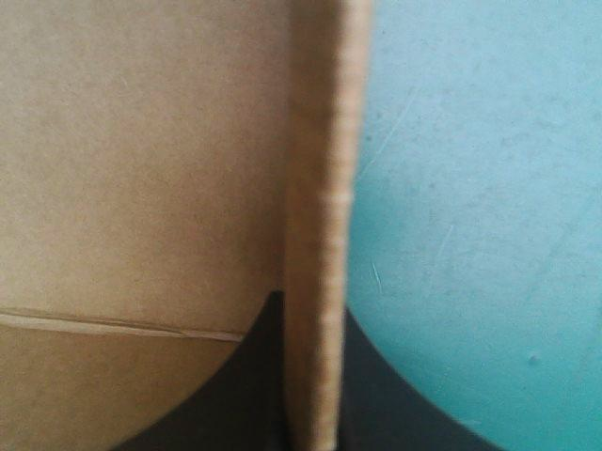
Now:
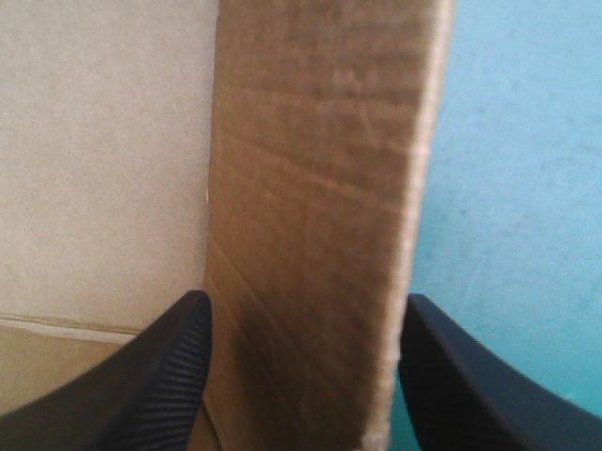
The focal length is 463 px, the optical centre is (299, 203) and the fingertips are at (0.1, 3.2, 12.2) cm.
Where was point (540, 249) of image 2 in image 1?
[502, 218]
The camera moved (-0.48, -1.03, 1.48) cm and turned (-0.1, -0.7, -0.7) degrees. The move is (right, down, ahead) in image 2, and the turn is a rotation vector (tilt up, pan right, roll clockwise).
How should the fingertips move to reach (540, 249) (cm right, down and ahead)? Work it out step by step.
Same point in image 1: (502, 218)
Lens distortion: small
With the camera's turn undone = (502, 218) rotated by (0.1, 0.7, 0.7) degrees = (509, 220)
Parallax in x = 509 − 540 = -31 px
Pixels from centre = 509 − 299 = 210 px
Depth = (focal length × move right − pixels from centre × move ahead) ÷ parallax = (463 × (-0.48) − 210 × 1.48) ÷ (-31) = (-222.24 − 310.8) ÷ (-31) = -533.04 ÷ (-31) = 17.2 cm
Right of the camera ≈ 8.8 cm
Down from the camera ≈ 1.7 cm
Offset = (right, down, depth) − fingertips = (8.8, 1.7, 17.2) − (0.1, 3.2, 12.2) = (8.7, -1.5, 5.0) cm
If I closed now, would that point be between the fingertips? no
